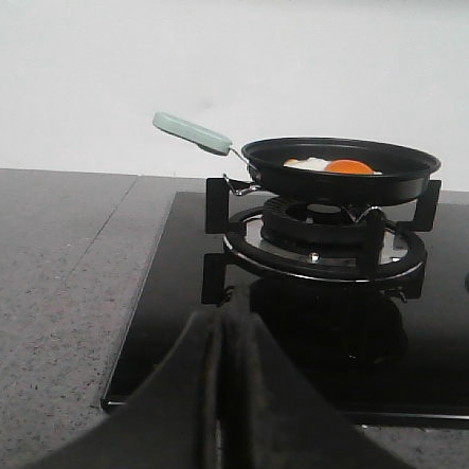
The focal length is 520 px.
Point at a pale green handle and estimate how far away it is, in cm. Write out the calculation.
Pixel: (194, 132)
Edge pixels: (154, 118), (233, 150)
Span in the image = sqrt((233 - 154)^2 + (150 - 118)^2) = 85 px
True span ≈ 6.7 cm
Distance = focal length * true span / span in the image = 520 * 6.7 / 85 = 41.0 cm
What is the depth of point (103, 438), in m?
0.067
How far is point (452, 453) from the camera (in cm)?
23.8
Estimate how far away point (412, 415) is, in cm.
25.8
